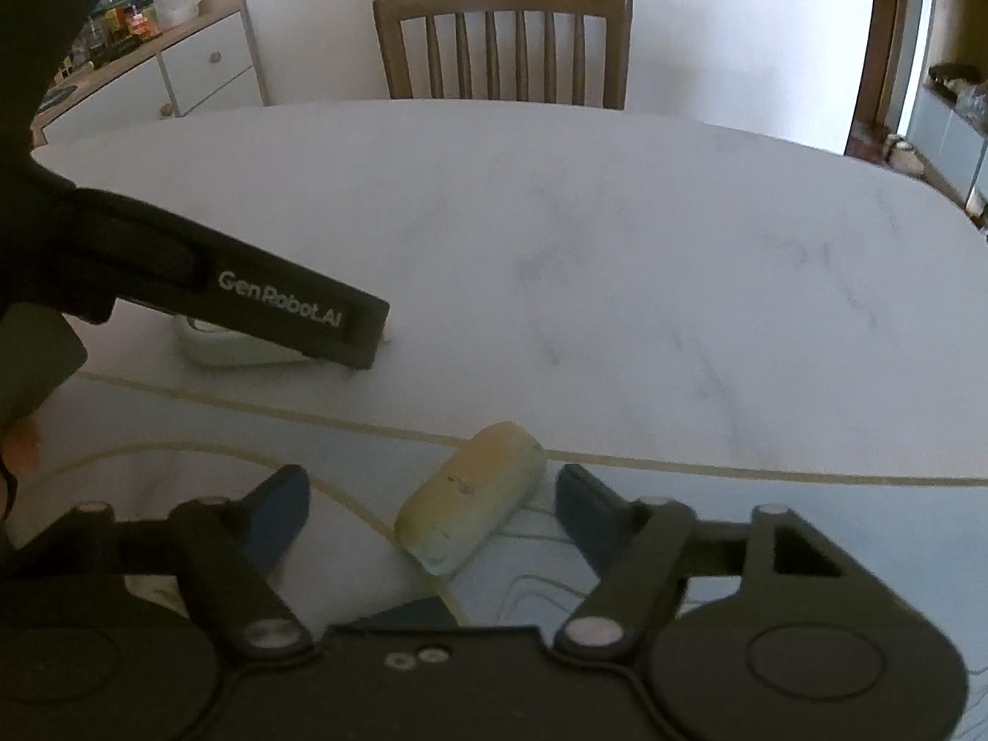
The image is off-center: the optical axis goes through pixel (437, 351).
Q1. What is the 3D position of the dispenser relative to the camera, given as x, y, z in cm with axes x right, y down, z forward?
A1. -7.5, 0.0, 18.9

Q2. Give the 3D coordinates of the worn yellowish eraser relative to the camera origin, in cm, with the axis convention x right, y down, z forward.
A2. 1.0, 3.7, 13.2

